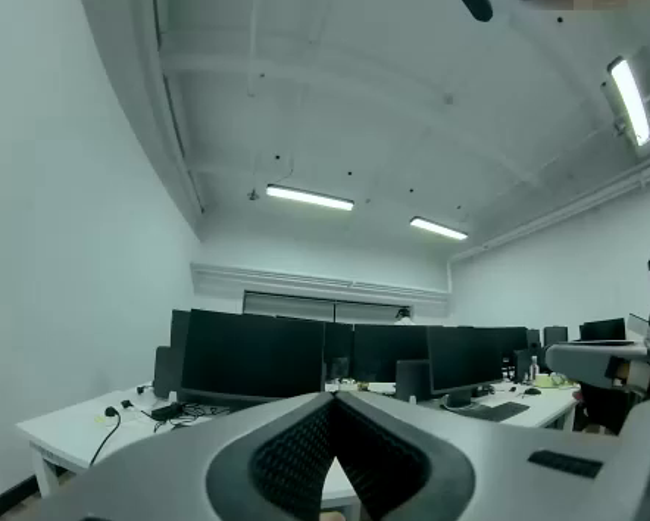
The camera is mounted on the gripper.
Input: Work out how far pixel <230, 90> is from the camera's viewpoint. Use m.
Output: 2.103 metres.
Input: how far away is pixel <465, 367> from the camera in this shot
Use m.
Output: 0.913 metres.
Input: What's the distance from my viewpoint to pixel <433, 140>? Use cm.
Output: 252.6 centimetres.
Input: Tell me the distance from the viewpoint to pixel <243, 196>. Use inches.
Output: 148.7 inches.
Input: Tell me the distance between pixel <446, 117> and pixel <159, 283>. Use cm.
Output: 379.1 centimetres.
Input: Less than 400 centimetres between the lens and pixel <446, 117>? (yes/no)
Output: Yes.
